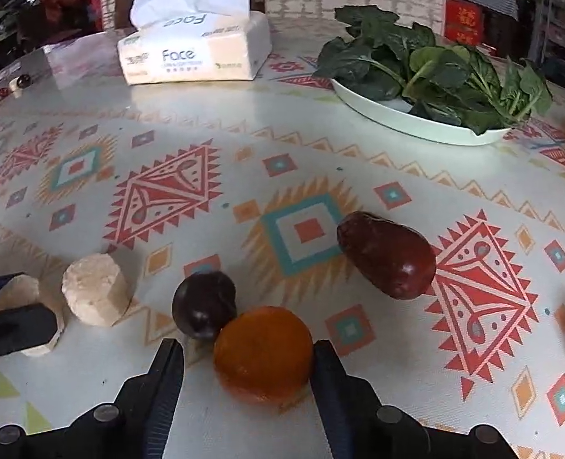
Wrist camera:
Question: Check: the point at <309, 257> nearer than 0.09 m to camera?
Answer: no

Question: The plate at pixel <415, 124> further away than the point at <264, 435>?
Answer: yes

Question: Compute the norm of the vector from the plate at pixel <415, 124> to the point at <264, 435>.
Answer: Roughly 0.209 m.

